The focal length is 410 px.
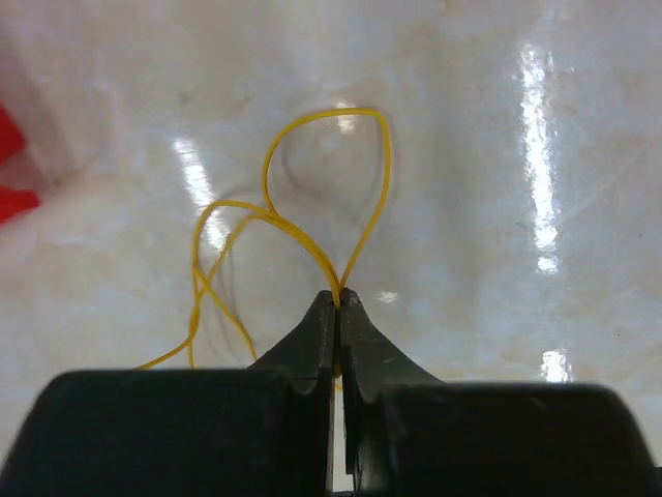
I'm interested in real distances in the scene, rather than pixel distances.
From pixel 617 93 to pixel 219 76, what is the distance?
133 mm

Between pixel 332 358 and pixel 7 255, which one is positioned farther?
pixel 7 255

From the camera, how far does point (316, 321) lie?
0.11 m

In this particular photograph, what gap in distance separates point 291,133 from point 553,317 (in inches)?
4.91

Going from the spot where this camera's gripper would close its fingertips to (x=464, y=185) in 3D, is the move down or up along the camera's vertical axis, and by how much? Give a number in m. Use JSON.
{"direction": "up", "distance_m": 0.042}

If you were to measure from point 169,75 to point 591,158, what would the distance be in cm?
15.0

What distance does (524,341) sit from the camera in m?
0.17

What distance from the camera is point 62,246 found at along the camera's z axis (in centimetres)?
17.1

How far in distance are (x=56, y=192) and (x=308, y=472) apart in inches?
6.29

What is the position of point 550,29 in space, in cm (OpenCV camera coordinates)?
(6.7, -6.9, 12.6)

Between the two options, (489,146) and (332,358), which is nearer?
(332,358)

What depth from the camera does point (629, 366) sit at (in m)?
0.16

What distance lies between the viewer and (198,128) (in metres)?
0.15

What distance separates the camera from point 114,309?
0.590 ft

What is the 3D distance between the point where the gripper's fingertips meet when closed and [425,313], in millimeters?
39

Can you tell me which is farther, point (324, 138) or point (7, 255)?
point (7, 255)

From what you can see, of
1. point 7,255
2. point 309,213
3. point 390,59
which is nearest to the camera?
point 390,59

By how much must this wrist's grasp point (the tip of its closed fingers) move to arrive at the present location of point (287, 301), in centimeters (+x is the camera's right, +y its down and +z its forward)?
(-2.2, 0.3, 2.0)

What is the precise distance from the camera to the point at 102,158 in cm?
15.6

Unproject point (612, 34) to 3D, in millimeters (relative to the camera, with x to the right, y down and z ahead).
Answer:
(86, -67, 124)

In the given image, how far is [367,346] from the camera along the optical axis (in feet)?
0.30

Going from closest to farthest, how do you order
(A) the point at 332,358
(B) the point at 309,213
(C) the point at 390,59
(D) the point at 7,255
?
(A) the point at 332,358 → (C) the point at 390,59 → (B) the point at 309,213 → (D) the point at 7,255

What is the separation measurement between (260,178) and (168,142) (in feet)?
0.12

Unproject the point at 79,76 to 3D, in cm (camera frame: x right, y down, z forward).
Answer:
(-9.3, -6.3, 14.5)

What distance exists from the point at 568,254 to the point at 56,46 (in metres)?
0.20

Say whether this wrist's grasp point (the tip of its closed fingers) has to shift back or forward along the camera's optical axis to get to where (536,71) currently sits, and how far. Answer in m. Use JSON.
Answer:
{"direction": "back", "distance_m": 0.019}

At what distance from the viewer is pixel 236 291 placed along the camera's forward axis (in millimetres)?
170
